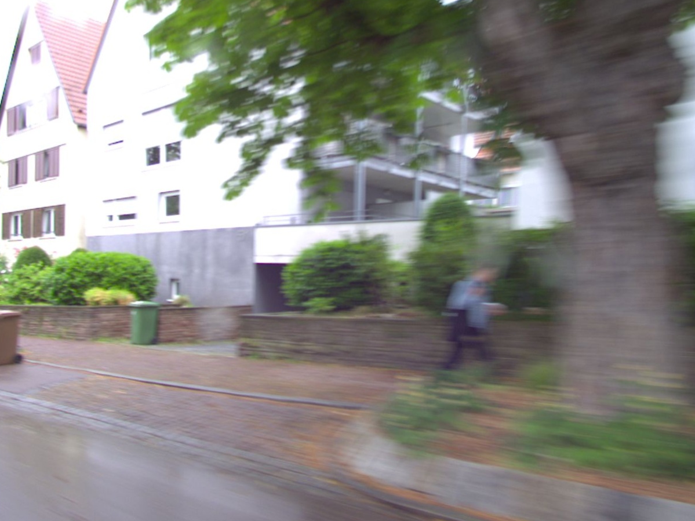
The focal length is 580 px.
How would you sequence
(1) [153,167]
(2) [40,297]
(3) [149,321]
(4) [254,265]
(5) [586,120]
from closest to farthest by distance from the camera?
1. (5) [586,120]
2. (3) [149,321]
3. (4) [254,265]
4. (2) [40,297]
5. (1) [153,167]

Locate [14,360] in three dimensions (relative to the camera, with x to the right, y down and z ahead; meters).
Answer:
(-6.67, 1.94, 10.82)

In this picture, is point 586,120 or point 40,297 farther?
point 40,297

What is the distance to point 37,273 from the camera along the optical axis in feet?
64.3

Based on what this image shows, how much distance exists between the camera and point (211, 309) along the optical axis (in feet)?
50.6

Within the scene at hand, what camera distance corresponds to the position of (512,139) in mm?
5872

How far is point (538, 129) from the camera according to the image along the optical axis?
5.08m

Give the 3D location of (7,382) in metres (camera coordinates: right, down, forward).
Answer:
(-6.72, 2.35, 10.62)

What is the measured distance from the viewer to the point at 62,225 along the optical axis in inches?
957

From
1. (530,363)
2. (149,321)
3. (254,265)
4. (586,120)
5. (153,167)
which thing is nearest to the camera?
(586,120)

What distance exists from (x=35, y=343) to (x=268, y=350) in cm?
801

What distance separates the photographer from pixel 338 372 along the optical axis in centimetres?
914

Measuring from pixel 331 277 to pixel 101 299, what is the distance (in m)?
7.37

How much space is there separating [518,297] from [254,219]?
32.5 feet

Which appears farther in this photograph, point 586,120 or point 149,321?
point 149,321

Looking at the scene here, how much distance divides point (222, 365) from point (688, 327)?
7.65m

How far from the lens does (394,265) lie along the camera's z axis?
10.4 metres

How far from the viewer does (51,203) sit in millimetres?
24939

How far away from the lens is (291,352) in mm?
10381

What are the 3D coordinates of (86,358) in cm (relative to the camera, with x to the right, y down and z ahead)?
(-563, 205, 1184)

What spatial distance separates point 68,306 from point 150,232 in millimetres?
4691

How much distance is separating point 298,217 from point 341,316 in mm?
8101

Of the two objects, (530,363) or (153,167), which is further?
(153,167)
